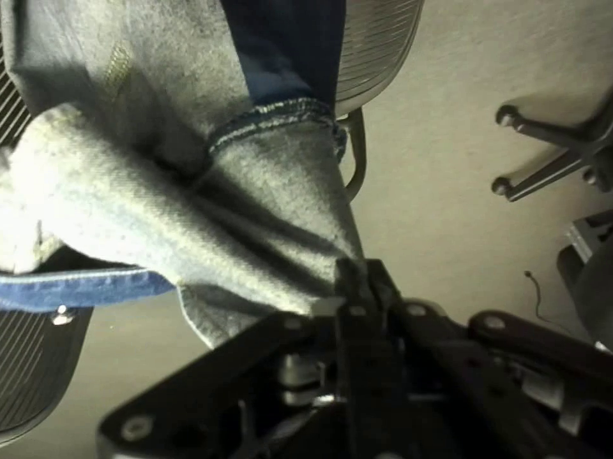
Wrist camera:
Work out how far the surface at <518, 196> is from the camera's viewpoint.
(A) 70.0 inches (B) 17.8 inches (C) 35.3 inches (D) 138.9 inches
(A) 70.0 inches
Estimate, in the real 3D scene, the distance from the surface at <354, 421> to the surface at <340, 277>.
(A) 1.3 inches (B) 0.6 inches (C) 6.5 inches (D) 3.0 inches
(D) 3.0 inches
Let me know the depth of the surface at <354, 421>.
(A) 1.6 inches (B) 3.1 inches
(B) 3.1 inches
